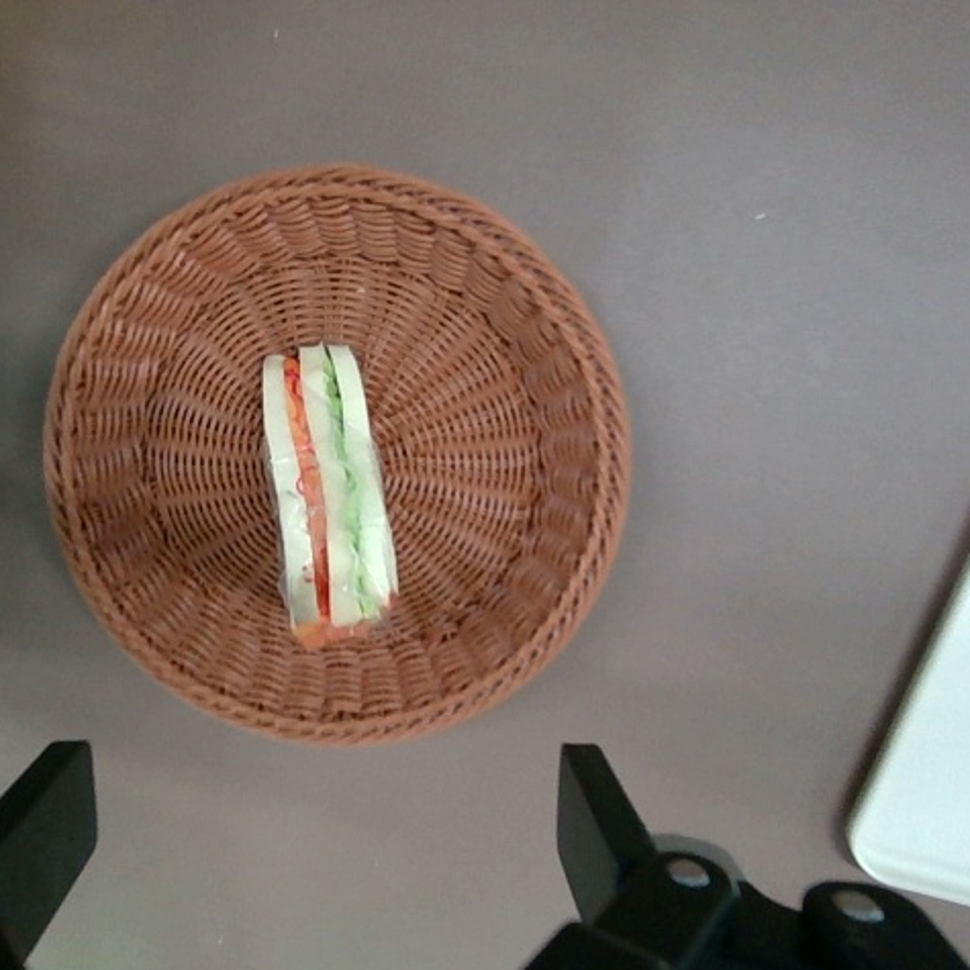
Between the sandwich at [327, 493] and the basket at [511, 389], the object deeper in the scene is the basket.
The width across the basket at [511, 389] works out to 29.5 cm.
Measured point to point, the basket at [511, 389] and the sandwich at [327, 493] are 12.7 cm apart.
